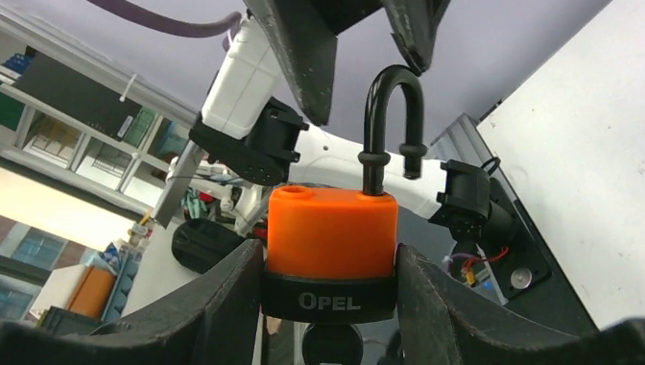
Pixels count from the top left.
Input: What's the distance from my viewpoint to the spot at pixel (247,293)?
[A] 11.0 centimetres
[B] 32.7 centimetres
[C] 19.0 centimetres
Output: A
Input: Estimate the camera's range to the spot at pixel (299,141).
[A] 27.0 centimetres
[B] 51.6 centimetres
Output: B
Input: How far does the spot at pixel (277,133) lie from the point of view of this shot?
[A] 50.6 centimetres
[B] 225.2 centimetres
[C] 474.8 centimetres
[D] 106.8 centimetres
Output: A
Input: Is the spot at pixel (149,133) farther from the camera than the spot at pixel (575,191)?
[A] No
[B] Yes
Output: B
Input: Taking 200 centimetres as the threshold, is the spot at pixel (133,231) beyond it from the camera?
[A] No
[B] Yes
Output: B
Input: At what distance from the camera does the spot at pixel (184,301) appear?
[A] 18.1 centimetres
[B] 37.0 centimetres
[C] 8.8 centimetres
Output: C
